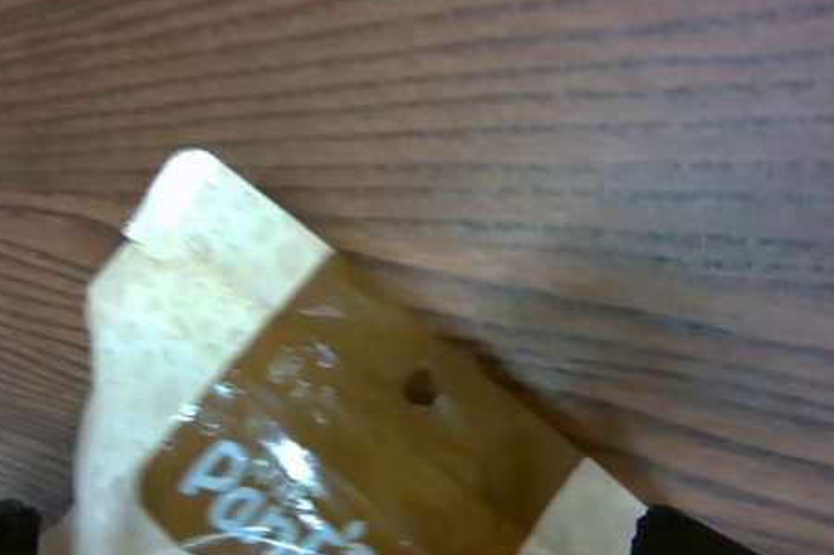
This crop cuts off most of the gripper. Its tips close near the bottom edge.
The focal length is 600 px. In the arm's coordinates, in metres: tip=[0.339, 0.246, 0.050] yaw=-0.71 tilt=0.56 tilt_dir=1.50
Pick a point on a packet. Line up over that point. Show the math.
Packet: pixel (337, 500)
Going straight down, the gripper lands at: (388, 495)
Error right in the picture ≈ -0.010 m
Error up in the picture ≈ -0.002 m
Picture right, in the arm's axes = (cos(yaw), sin(yaw)) = (cos(-0.71), sin(-0.71)) = (0.758, -0.652)
Picture up, in the arm's axes = (-sin(yaw), cos(yaw)) = (0.652, 0.758)
Move = error right * picture right + error up * picture up = -0.010 * (0.758, -0.652) + (-0.002) * (0.652, 0.758) = (-0.009, 0.005) m
New position = tip + move = (0.339, 0.246) + (-0.009, 0.005) = (0.330, 0.251) m
Distance to move = sqrt((-0.009)^2 + 0.005^2) = 0.010 m
Lined up before the move (within 0.02 m)? 0.010 < 0.02, so yes
